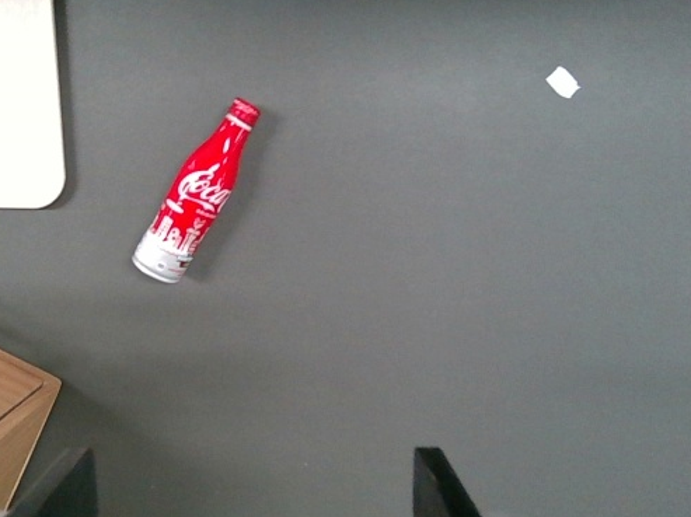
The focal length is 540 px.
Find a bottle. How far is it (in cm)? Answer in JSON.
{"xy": [194, 202], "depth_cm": 49.6}
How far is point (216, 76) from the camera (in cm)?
52.3
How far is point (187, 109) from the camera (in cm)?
53.1
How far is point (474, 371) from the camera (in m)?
0.568
